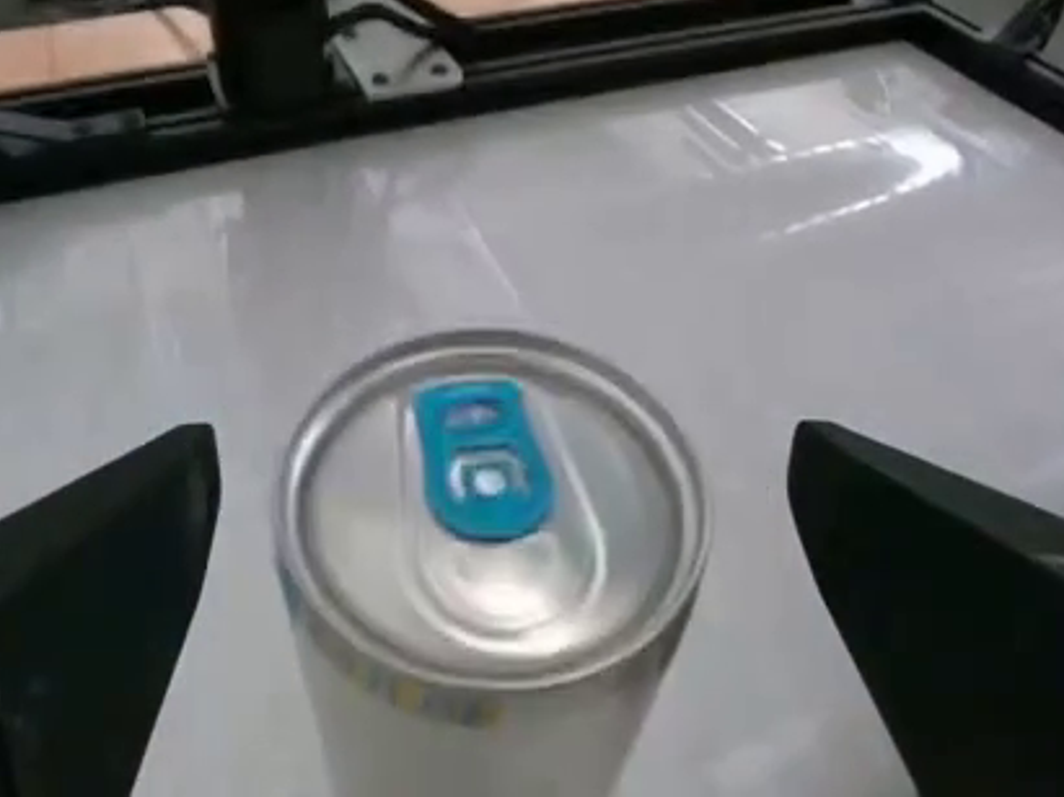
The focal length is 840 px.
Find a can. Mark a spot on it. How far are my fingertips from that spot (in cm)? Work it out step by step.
Where the fingertips would meet: pixel (510, 473), depth: about 10.9 cm
Can: pixel (495, 508), depth: about 9.7 cm
Forward = object depth - fingertip depth = 9.7 - 10.9 = -1.2 cm
Right of the fingertips: about -0.3 cm
Down from the fingertips: about 0.2 cm
Distance = sqrt(forward^2 + right^2 + down^2) = sqrt((-1.2)^2 + (-0.3)^2 + 0.2^2) = 1.3 cm
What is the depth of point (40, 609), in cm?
6.6
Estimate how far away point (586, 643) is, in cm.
8.8
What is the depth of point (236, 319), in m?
0.318
